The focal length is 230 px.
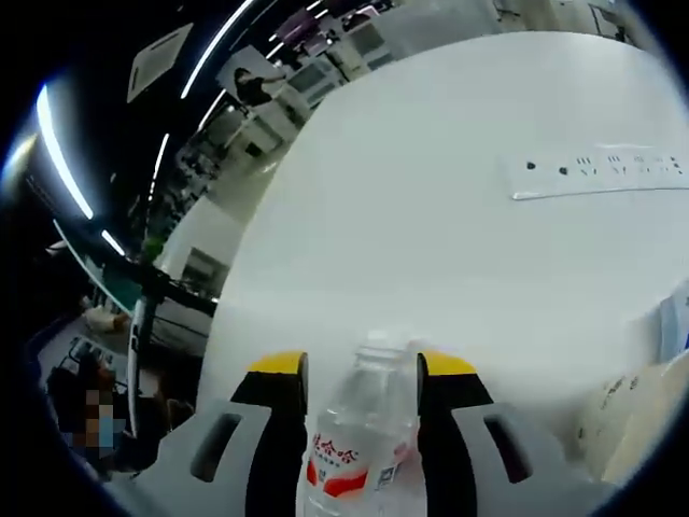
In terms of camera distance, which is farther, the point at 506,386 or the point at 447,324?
the point at 447,324

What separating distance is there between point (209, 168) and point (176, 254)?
12.466 feet

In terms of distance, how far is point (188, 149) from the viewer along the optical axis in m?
3.530

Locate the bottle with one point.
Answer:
(355, 452)

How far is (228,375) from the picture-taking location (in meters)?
0.260

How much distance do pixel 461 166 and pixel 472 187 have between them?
0.109 ft

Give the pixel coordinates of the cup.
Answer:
(634,420)

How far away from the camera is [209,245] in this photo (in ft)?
4.827

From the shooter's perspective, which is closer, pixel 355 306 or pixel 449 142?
pixel 355 306

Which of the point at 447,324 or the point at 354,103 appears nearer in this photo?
the point at 447,324

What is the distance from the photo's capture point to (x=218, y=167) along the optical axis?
4080 mm

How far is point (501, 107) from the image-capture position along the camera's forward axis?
206 millimetres

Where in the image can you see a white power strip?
(592, 173)

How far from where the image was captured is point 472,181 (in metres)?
0.189

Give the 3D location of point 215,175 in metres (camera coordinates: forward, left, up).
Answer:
(4.130, 3.122, 1.685)

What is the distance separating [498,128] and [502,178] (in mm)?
82

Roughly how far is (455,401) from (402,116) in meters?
0.369

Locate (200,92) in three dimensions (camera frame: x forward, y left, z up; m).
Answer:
(2.972, 3.231, 3.290)

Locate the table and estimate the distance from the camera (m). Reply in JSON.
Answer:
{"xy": [431, 215], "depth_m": 0.200}

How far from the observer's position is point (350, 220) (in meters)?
0.260

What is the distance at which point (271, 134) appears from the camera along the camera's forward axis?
317.6 cm
